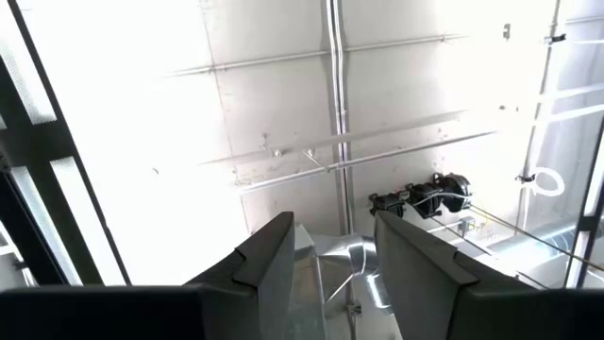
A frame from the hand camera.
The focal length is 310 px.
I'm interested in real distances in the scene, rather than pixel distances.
Tell me the distance between the point at [579, 269] and the point at [291, 161].
2.86 meters
What distance is the point at [451, 53] from the camera at?
1.87 meters
Depth estimate for the point at [269, 147], please.
1.75 meters
What's the depth to the point at [427, 261]?
0.07 meters
The point at [291, 161] is how far from the camera?
1.84 meters
